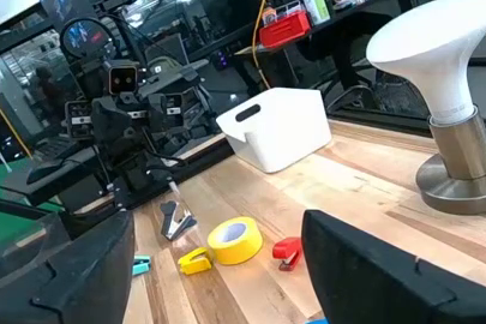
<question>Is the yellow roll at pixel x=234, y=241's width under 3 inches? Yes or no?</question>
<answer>yes</answer>
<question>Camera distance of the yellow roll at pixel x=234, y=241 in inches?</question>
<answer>~17.1 inches</answer>
